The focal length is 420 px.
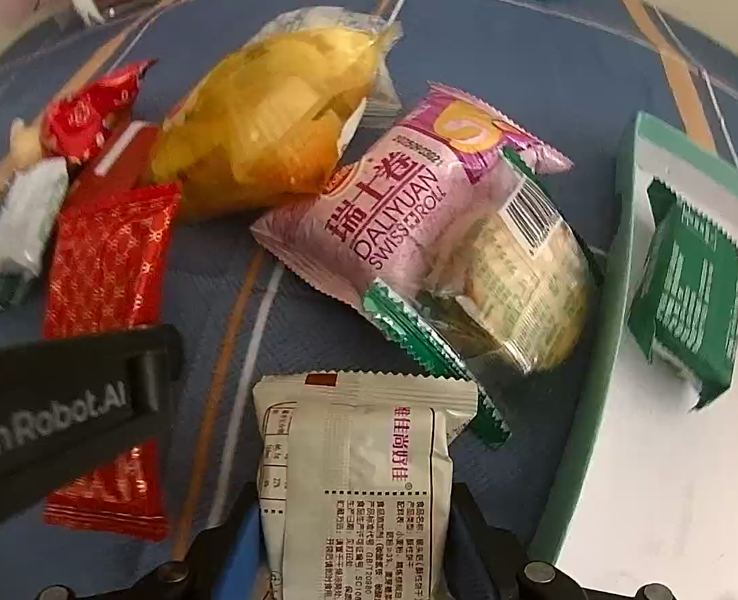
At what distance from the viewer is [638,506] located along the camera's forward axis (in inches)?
4.21

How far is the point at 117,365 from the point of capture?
5.0 centimetres

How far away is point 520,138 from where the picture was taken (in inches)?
5.26

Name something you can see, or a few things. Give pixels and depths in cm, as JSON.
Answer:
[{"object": "green packet", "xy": [691, 296], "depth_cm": 11.1}, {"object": "tray", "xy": [615, 286], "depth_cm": 12.4}, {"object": "flat cream packet", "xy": [357, 502], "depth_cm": 9.6}, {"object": "pink swiss-roll packet", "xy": [398, 201], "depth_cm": 12.0}]

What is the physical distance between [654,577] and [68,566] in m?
0.217

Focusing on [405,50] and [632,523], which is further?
[405,50]

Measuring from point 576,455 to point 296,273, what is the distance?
112 mm

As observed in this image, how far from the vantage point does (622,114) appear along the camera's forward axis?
0.621 feet

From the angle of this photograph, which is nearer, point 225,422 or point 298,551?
point 298,551

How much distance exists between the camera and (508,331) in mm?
108

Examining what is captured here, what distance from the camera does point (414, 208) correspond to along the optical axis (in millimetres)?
120

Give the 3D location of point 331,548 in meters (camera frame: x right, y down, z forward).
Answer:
(-0.009, 0.061, 0.090)

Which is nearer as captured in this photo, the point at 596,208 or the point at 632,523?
the point at 632,523

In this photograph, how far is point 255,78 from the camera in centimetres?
10.8

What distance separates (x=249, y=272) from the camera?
0.499 ft

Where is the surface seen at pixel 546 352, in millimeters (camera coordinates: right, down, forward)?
(52, 14, 114)

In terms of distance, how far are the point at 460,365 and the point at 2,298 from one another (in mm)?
209
